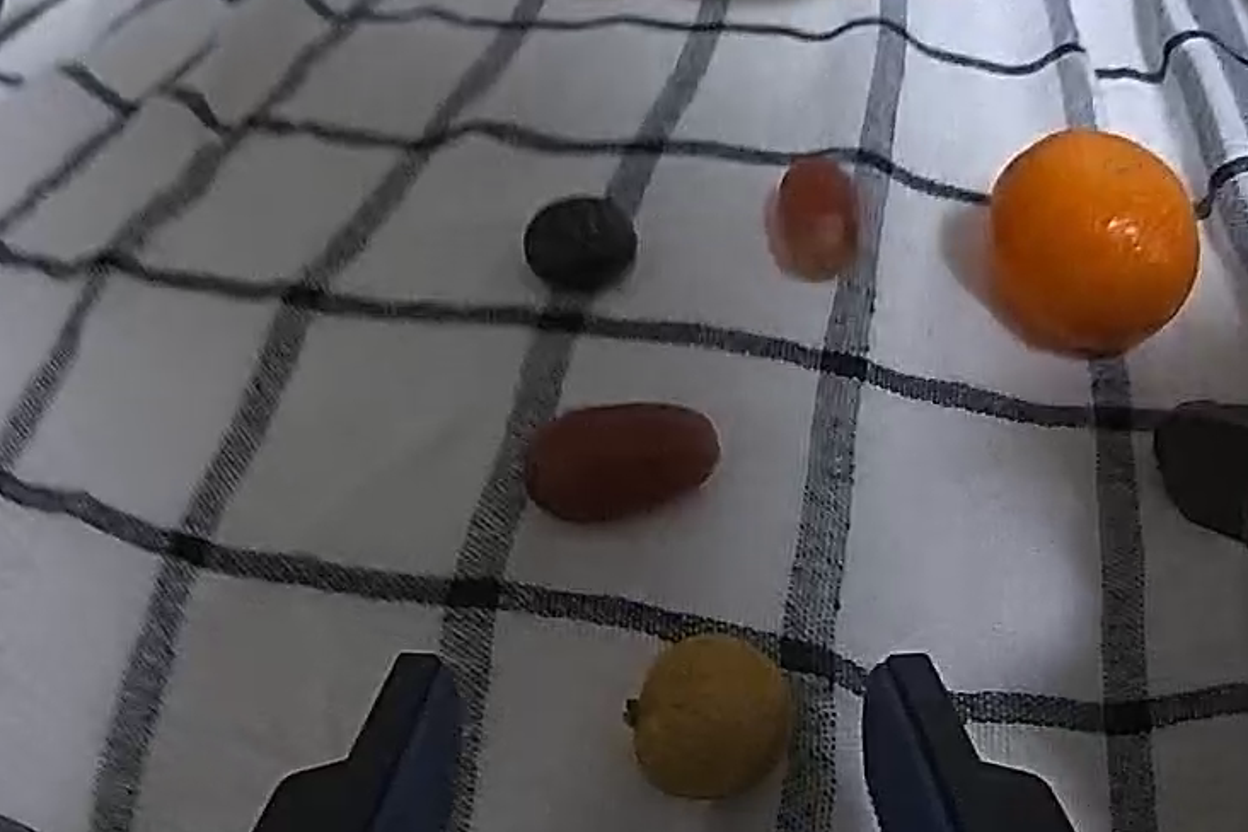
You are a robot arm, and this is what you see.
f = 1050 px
proximity winner the cloth vs the small yellow fruit	The small yellow fruit.
the small yellow fruit grip opening	2.2 centimetres.
